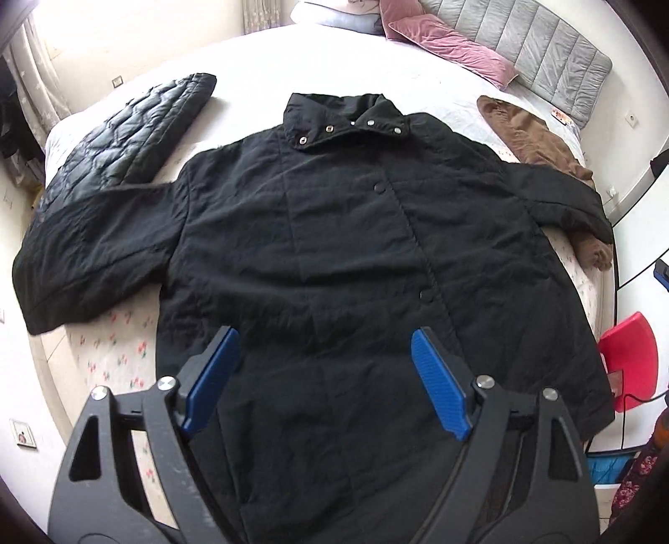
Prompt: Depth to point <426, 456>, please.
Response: 7.7 in

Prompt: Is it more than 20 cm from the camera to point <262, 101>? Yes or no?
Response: yes

